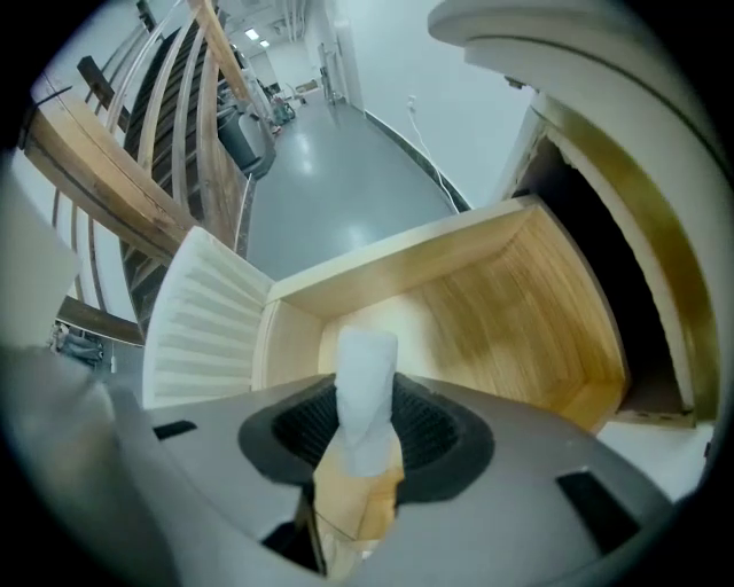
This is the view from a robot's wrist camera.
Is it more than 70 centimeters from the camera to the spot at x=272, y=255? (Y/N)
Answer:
Y
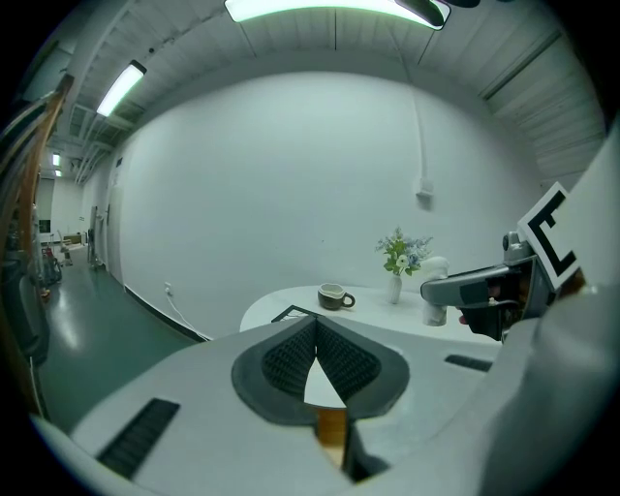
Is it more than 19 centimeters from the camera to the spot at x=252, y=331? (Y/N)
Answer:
N
